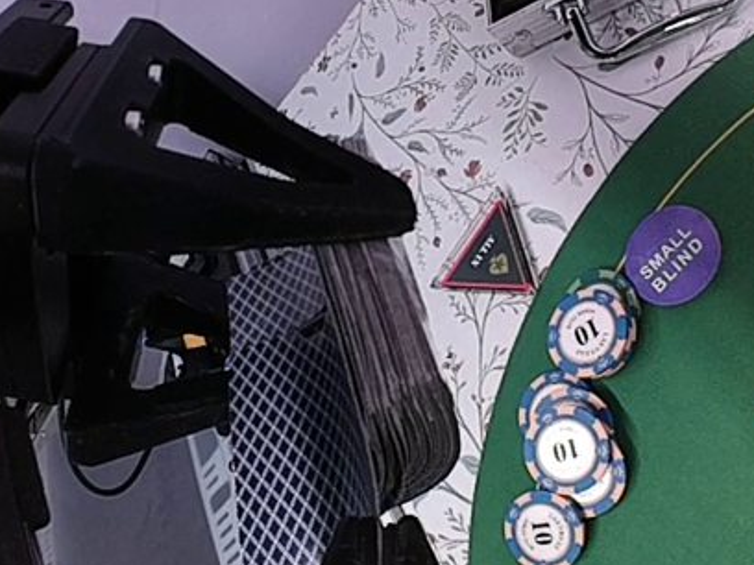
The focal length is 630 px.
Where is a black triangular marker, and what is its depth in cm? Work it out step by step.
Location: (488, 259)
Edges: (485, 289), (490, 207)
Apparent size = sqrt((490 - 485)^2 + (289 - 207)^2) = 82 px
Physical size ≈ 4.7 cm
Distance = focal length * physical size / apparent size = 630 * 4.7 / 82 = 36.1 cm
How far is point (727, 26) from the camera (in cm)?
28.2
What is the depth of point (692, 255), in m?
0.253
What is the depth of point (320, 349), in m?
0.129
